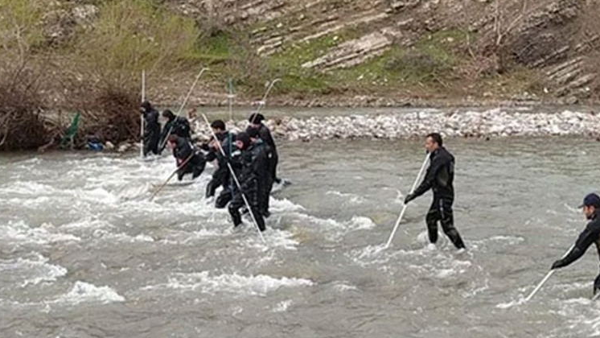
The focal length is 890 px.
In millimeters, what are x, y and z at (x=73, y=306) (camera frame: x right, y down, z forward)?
(-3529, 2149, 14229)

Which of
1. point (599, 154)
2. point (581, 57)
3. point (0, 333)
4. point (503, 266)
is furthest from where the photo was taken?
point (581, 57)

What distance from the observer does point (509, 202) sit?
22302 millimetres

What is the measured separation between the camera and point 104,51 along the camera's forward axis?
33.9 m

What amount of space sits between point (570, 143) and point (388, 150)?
733 centimetres

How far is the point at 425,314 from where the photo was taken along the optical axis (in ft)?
44.3

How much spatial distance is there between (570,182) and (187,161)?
10.9 meters

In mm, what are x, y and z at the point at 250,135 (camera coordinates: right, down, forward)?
(-1122, -765, 20476)

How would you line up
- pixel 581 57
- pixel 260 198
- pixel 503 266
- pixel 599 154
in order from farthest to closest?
pixel 581 57 > pixel 599 154 > pixel 260 198 > pixel 503 266

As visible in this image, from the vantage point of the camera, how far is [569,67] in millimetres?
54110

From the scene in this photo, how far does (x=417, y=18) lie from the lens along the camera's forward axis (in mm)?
60039

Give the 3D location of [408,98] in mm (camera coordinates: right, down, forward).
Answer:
(6407, -4140, 51748)

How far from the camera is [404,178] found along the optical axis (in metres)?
26.4

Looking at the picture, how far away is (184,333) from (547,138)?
2571 cm

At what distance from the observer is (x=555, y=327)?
12.6 m

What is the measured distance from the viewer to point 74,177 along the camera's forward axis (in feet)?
89.1

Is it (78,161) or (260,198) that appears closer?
(260,198)

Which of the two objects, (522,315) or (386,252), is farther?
(386,252)

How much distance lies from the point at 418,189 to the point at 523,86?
3852cm

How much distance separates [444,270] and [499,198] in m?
7.51

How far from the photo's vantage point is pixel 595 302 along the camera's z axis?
13615mm

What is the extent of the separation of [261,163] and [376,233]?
113 inches
